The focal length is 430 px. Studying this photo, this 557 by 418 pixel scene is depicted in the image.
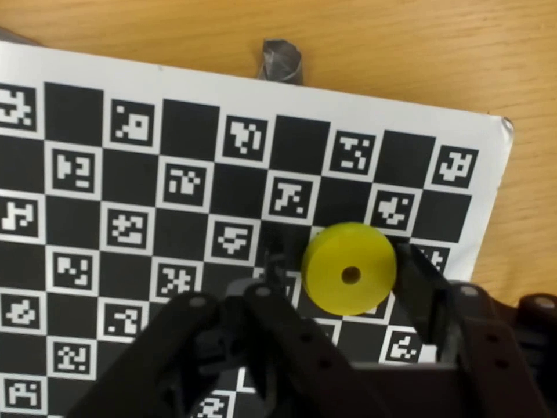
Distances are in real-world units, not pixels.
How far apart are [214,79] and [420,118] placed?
0.075m

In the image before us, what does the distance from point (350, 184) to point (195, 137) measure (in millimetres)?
60

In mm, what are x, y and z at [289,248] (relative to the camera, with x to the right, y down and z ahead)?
(4, 15, 168)

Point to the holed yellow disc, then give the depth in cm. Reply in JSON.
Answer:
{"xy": [340, 255], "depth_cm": 16.0}

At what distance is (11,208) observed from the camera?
0.506 ft

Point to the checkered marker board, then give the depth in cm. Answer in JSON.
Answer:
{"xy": [218, 90], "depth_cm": 14.8}

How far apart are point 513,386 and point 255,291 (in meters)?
0.067

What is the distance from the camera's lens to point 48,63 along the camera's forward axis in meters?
0.141

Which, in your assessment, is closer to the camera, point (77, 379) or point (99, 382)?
point (99, 382)

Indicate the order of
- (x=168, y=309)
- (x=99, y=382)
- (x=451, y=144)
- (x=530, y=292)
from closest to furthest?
(x=99, y=382) < (x=168, y=309) < (x=451, y=144) < (x=530, y=292)

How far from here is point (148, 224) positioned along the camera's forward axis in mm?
160

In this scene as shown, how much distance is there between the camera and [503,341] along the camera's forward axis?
9.6cm

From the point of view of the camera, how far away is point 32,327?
0.554 ft

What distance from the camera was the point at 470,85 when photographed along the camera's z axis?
176 mm

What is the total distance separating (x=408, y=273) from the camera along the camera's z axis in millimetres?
154

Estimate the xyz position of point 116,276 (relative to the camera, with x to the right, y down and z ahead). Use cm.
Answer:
(-6.4, 2.6, 16.5)

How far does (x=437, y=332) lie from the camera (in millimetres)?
133

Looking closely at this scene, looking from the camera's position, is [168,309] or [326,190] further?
[326,190]
